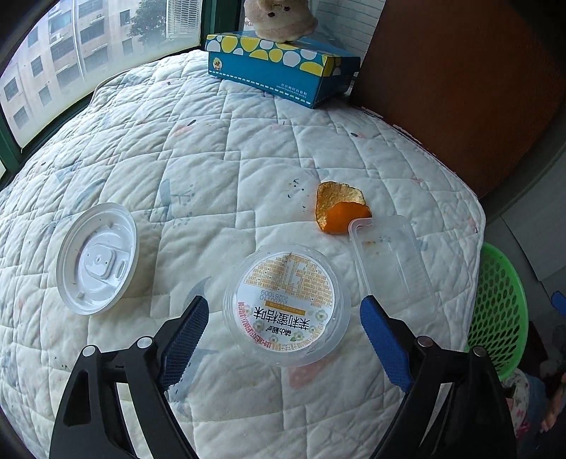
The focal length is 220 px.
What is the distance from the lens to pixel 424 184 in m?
0.233

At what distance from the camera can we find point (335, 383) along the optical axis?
4.85 inches

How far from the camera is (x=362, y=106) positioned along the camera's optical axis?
0.307 m

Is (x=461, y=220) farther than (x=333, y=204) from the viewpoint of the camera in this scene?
Yes

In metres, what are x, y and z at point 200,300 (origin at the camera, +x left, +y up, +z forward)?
(0.042, -0.031, 0.102)

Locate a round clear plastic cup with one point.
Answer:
[287, 307]

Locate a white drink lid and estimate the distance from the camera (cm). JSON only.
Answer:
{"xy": [97, 257], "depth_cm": 13.3}

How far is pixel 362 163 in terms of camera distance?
0.748 feet

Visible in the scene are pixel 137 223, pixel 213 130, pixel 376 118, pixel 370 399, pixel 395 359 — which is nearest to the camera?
pixel 395 359

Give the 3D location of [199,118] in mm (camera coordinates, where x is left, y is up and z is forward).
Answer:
(106, 156, 232)

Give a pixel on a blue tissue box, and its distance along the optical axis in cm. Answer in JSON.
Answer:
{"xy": [283, 72], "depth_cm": 23.5}

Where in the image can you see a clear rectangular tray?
[391, 261]

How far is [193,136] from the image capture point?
8.42 inches

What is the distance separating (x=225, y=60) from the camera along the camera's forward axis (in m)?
0.258

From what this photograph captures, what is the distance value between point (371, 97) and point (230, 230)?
1.050ft

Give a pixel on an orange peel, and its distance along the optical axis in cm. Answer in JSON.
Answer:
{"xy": [341, 208], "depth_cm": 16.6}

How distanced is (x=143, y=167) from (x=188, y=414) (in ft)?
0.746

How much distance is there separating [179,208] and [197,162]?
0.057 m

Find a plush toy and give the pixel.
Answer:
[279,17]

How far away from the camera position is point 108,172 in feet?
0.586

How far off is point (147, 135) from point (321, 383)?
0.314m

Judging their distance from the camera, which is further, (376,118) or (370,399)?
(376,118)

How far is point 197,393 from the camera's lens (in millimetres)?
109
